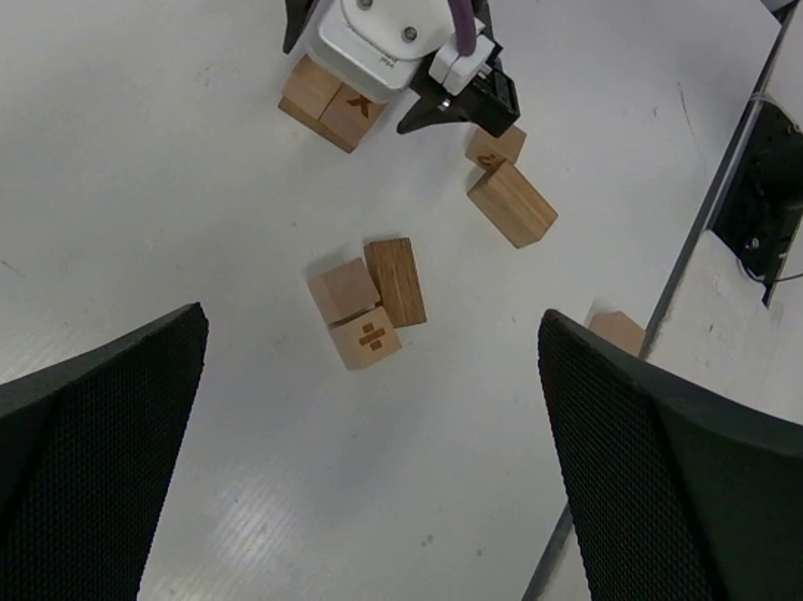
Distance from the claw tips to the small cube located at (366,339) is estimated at 210mm.
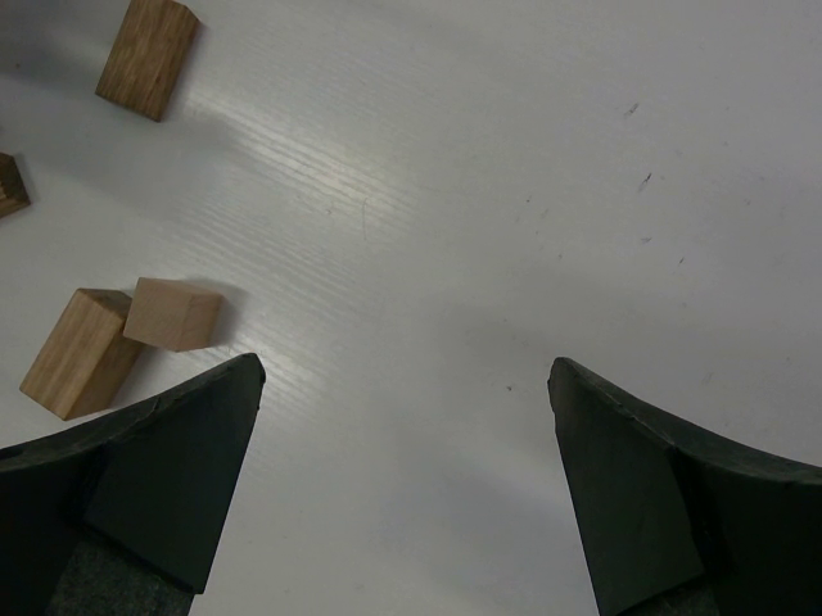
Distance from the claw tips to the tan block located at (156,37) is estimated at 227mm.
